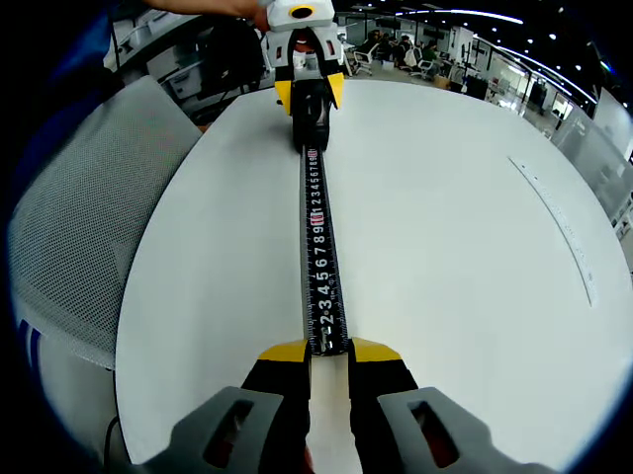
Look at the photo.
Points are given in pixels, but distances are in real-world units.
the spot at [320, 324]–the spot at [419, 254] distance:
9.9 centimeters
the spot at [458, 358]–the spot at [289, 329] distance:
12.5 centimeters
the spot at [386, 74]–the spot at [196, 336] distance:
512.3 centimeters
the spot at [386, 74] range from camera:
333.2 centimeters
depth at the spot at [320, 324]:
11.6 centimeters
depth at the spot at [419, 254]:
16.0 centimeters
the spot at [437, 357] camera distance:
11.4 centimeters
the spot at [196, 336] distance from lens:
13.0 centimeters
